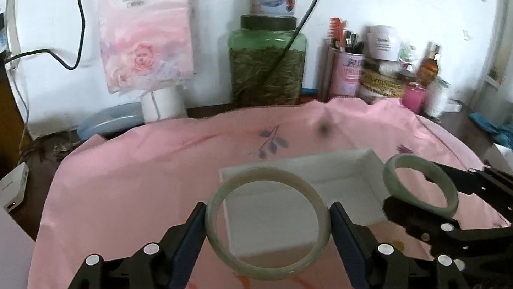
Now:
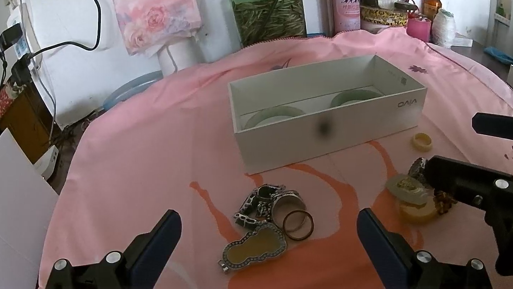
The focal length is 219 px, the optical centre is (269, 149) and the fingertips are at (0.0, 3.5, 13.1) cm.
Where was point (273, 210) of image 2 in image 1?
out of view
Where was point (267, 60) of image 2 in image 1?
[257, 129]
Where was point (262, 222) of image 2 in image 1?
out of view
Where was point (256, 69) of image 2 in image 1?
[244, 136]
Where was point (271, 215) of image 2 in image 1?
out of view
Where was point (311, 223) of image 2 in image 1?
out of view
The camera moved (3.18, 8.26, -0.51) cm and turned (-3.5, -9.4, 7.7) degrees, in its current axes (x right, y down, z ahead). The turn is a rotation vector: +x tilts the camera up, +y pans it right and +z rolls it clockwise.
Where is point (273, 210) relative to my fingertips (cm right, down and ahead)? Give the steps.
Same point in image 1: out of view, so can't triangulate
Depth ~ 14.8 cm
Right of the camera ~ 0.3 cm
Down from the camera ~ 4.3 cm
Offset = (right, down, depth) - fingertips = (0.3, 4.3, 14.8) - (0.0, 3.5, 13.1) = (0.3, 0.8, 1.7) cm
Between the fingers? maybe
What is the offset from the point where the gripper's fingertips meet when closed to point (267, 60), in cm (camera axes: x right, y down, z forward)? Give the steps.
Same point in image 1: (257, 129)
Lens distortion: too large to triangulate
Depth ~ 31.1 cm
Right of the camera ~ -0.3 cm
Down from the camera ~ -13.4 cm
Offset = (right, down, depth) - fingertips = (-0.3, -13.4, 31.1) - (0.0, 3.5, 13.1) = (-0.3, -16.9, 18.0) cm
Between the fingers? no
